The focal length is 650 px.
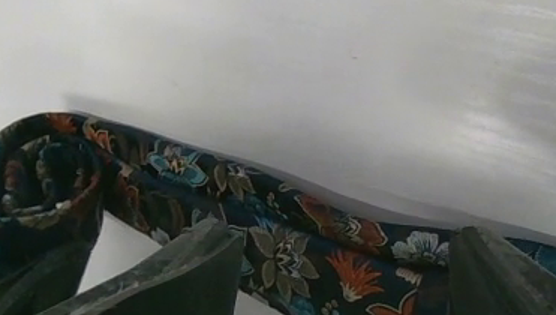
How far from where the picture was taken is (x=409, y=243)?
0.628ft

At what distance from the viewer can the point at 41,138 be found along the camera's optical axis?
1.029ft

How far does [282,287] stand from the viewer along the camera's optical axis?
23.7 centimetres

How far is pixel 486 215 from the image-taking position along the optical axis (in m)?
0.184

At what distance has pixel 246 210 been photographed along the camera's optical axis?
245mm

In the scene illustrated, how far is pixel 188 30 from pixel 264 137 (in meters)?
0.053

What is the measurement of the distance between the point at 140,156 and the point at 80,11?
7.6cm

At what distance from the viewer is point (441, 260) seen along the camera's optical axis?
18.4 centimetres

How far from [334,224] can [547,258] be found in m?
0.069

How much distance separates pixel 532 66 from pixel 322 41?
7.2 centimetres

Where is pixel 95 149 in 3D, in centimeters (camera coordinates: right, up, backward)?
(-8.4, 0.4, -31.2)

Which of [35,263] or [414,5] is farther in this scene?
[35,263]

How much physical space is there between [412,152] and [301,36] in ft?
0.179

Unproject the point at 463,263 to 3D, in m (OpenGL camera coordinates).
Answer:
(0.039, -0.022, -0.132)

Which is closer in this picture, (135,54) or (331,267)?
(331,267)

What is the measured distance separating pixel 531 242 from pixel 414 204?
4.0 cm

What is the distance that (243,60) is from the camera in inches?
9.43

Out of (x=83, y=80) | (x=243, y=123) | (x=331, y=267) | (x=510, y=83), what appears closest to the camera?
(x=510, y=83)

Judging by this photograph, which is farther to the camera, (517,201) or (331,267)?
(331,267)

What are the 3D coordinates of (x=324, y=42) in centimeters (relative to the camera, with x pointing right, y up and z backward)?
(1.6, 3.7, -20.9)

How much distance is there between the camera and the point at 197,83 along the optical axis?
0.263 metres

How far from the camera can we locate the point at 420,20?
0.593 ft

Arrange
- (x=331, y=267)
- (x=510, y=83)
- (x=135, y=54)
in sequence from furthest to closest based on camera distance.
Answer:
1. (x=135, y=54)
2. (x=331, y=267)
3. (x=510, y=83)
